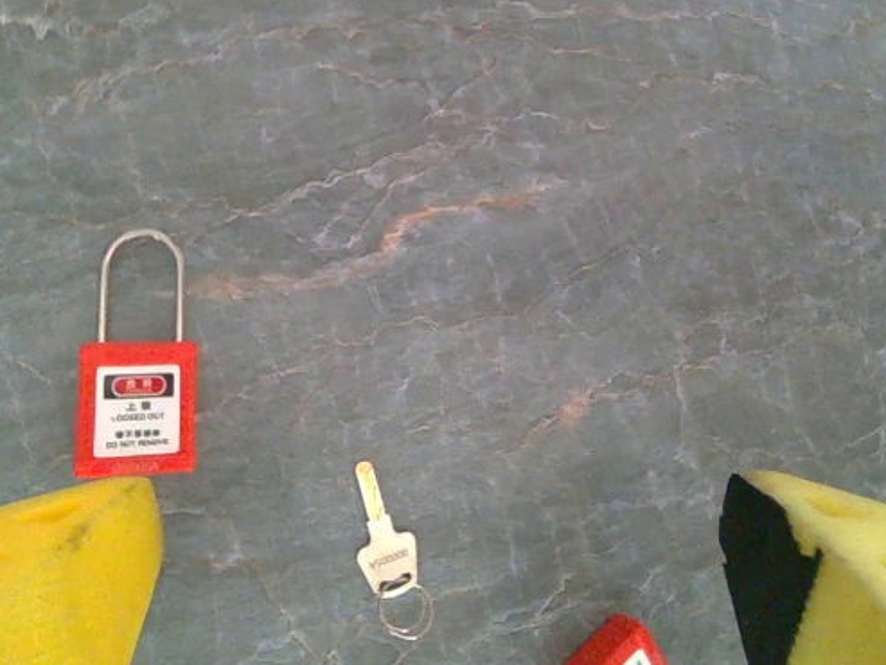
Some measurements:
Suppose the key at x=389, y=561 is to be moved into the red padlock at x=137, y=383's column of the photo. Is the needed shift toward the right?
no
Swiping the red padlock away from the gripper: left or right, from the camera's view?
left
